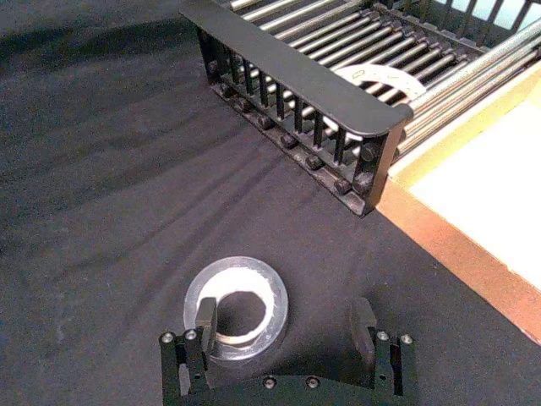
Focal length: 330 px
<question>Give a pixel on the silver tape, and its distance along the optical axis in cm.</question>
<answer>(266, 292), 19.1 centimetres</answer>
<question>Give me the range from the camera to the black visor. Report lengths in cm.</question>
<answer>black visor not found</answer>
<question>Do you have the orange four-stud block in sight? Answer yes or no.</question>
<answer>no</answer>
